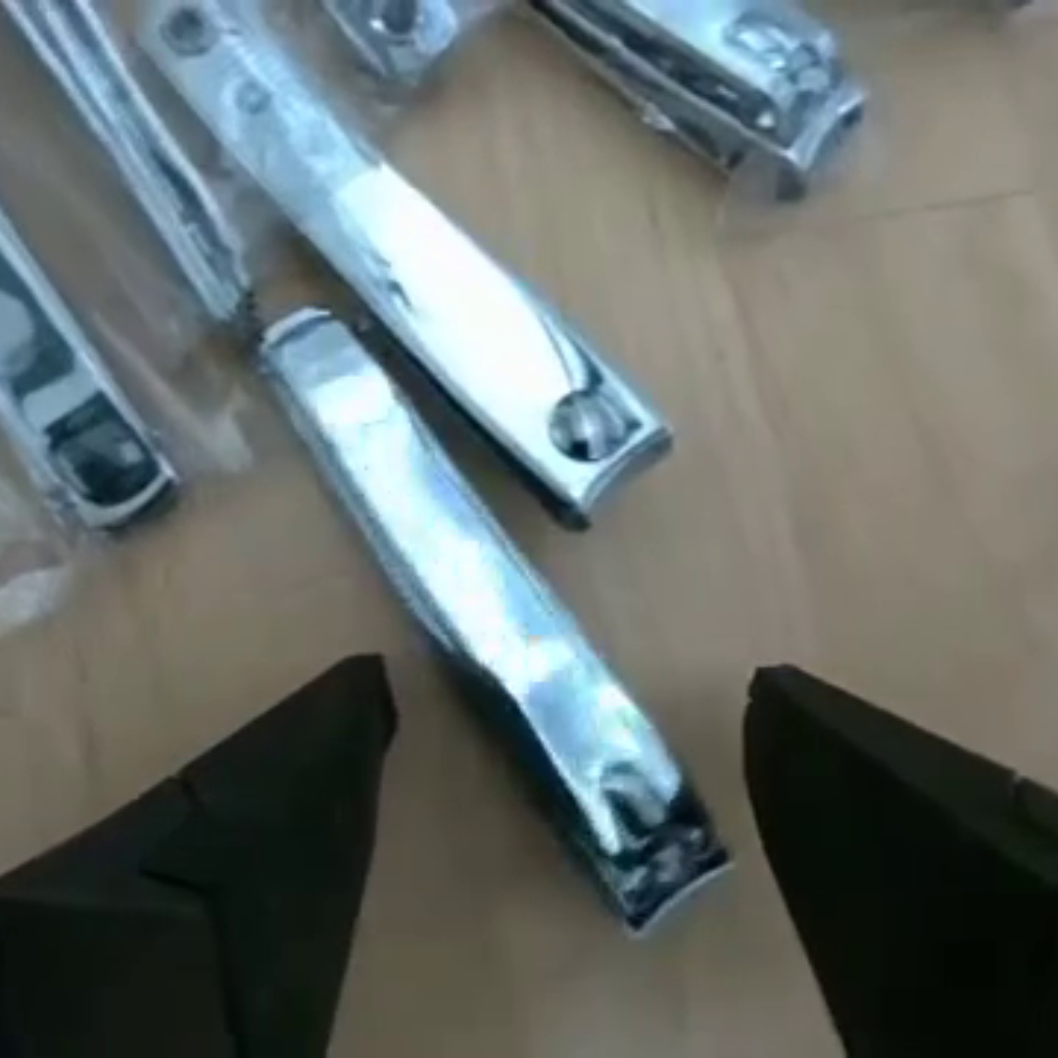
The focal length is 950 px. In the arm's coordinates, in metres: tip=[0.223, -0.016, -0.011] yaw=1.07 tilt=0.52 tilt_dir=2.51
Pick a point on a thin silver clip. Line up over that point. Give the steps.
Thin silver clip: pixel (618, 794)
Going straight down, the gripper lands at: (554, 695)
Error right in the picture ≈ 0.005 m
Error up in the picture ≈ -0.010 m
Picture right, in the arm's axes = (cos(yaw), sin(yaw)) = (cos(1.07), sin(1.07)) = (0.480, 0.877)
Picture up, in the arm's axes = (-sin(yaw), cos(yaw)) = (-0.877, 0.480)
Move = error right * picture right + error up * picture up = 0.005 * (0.480, 0.877) + (-0.010) * (-0.877, 0.480) = (0.011, 0.000) m
New position = tip + move = (0.223, -0.016) + (0.011, 0.000) = (0.234, -0.016) m
Distance to move = sqrt(0.011^2 + 0.000^2) = 0.011 m
Lined up already (within 0.02 m)? 0.011 < 0.02, so yes
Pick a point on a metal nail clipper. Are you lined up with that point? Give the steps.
Metal nail clipper: pixel (506, 357)
Going straight down, the gripper lands at: (554, 695)
Error right in the picture ≈ -0.008 m
Error up in the picture ≈ 0.035 m
Picture right, in the arm's axes = (cos(yaw), sin(yaw)) = (cos(1.07), sin(1.07)) = (0.480, 0.877)
Picture up, in the arm's axes = (-sin(yaw), cos(yaw)) = (-0.877, 0.480)
Move = error right * picture right + error up * picture up = -0.008 * (0.480, 0.877) + 0.035 * (-0.877, 0.480) = (-0.035, 0.010) m
New position = tip + move = (0.223, -0.016) + (-0.035, 0.010) = (0.188, -0.006) m
Distance to move = sqrt((-0.035)^2 + 0.010^2) = 0.036 m
Lined up (within 0.02 m)? 0.036 >= 0.02, so no
